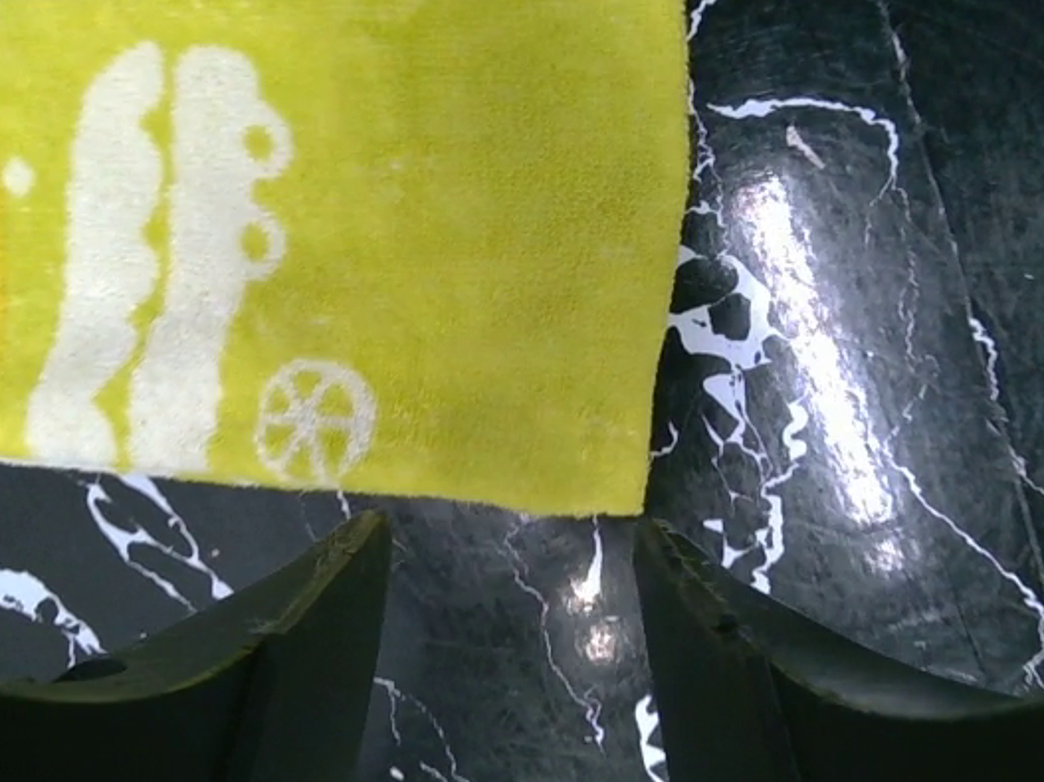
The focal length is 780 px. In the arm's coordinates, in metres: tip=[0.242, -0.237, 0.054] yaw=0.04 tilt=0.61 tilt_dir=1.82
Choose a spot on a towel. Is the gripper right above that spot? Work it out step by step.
Towel: pixel (238, 222)
Spot straight below the gripper: (532, 493)
Gap right in the image ≈ -0.068 m
Gap up in the image ≈ 0.060 m
Image right, in the arm's axes = (cos(yaw), sin(yaw)) = (cos(0.04), sin(0.04)) = (0.999, 0.040)
Image up, in the arm's axes = (-sin(yaw), cos(yaw)) = (-0.040, 0.999)
Move = gap right · image right + gap up · image up = -0.068 · (0.999, 0.040) + 0.060 · (-0.040, 0.999) = (-0.070, 0.057) m
Goal = tip + move = (0.242, -0.237) + (-0.070, 0.057) = (0.172, -0.180) m
Distance to move = √((-0.070)² + 0.057²) = 0.090 m
Lined up (within 0.02 m)? 0.090 ≥ 0.02, so no
